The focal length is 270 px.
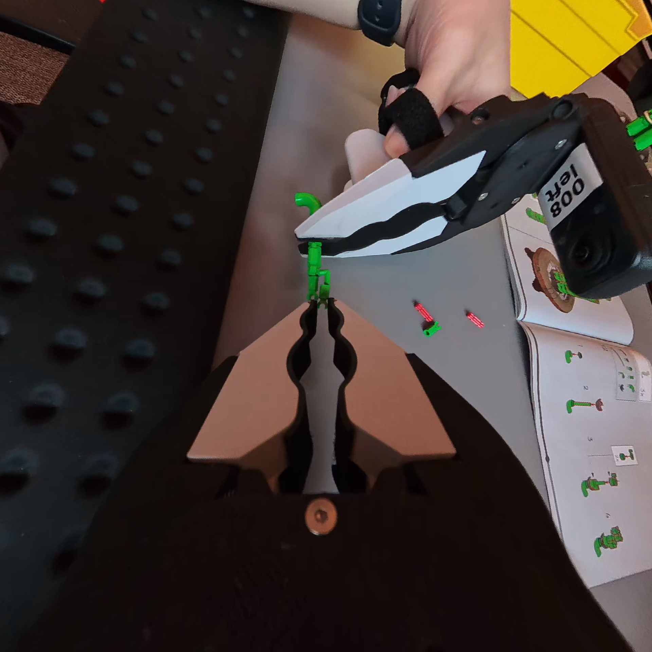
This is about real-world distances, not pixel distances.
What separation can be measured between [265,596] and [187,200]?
0.501ft

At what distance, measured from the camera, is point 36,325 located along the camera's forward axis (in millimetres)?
102

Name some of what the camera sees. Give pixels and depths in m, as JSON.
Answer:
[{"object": "grey table", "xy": [441, 268], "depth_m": 0.224}, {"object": "yellow box", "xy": [564, 38], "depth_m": 0.310}, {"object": "open instruction booklet", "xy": [582, 441], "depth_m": 0.231}, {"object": "black studded mat", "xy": [123, 211], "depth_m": 0.124}]

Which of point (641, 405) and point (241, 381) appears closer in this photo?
point (241, 381)

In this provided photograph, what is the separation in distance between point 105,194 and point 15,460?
0.356 feet

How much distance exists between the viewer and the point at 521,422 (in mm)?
211

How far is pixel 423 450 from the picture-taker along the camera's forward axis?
6.5cm

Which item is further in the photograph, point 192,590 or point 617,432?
point 617,432

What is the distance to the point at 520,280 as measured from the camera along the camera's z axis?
9.92 inches

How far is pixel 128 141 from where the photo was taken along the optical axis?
0.437ft

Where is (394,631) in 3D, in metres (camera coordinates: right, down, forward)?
(0.010, 0.043, 0.038)

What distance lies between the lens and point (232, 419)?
0.239ft

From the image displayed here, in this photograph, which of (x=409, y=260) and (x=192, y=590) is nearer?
(x=192, y=590)

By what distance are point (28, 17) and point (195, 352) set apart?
0.361 metres

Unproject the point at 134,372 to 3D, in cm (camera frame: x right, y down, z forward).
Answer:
(-7.6, 1.9, 10.9)

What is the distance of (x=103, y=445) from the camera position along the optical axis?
0.100 m

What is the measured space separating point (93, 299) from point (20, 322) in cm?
2.3

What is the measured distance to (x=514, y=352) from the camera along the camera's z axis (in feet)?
0.756
